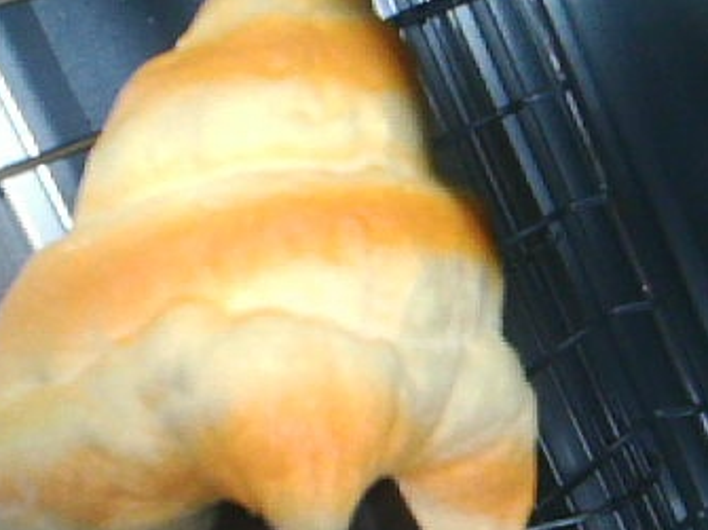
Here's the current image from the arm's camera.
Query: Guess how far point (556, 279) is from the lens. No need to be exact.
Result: 0.28 meters.
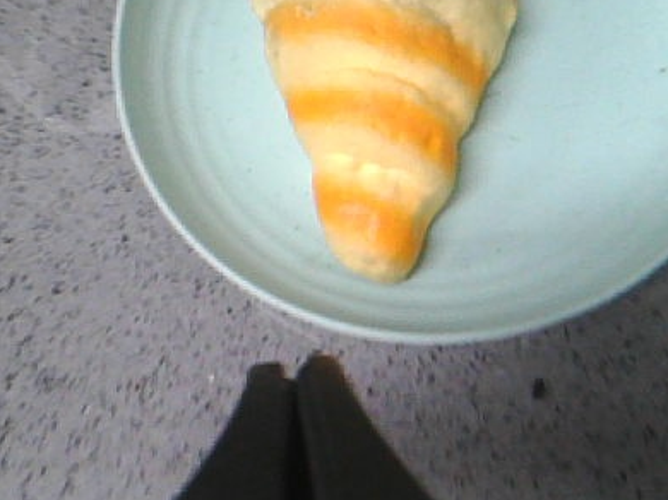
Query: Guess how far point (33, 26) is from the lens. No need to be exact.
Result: 0.30 meters.
